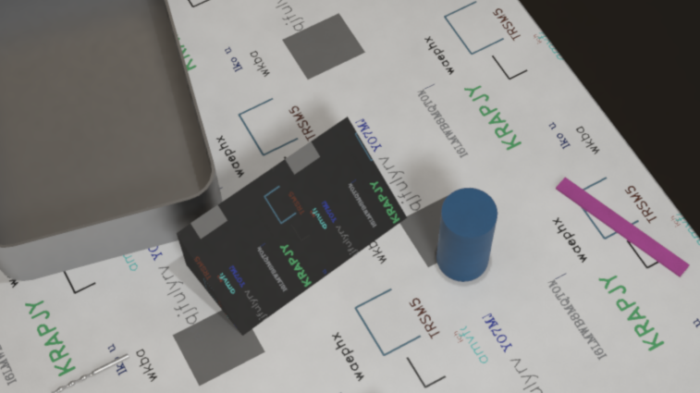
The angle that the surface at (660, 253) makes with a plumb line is 89 deg.
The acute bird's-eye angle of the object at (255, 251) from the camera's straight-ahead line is 53 deg.
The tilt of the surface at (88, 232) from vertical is 0 deg.
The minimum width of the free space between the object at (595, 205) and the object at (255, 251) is 109mm.
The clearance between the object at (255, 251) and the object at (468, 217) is 31mm.
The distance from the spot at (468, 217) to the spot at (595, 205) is 125mm.
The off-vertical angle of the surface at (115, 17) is 90 deg.
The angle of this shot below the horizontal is 63 deg.
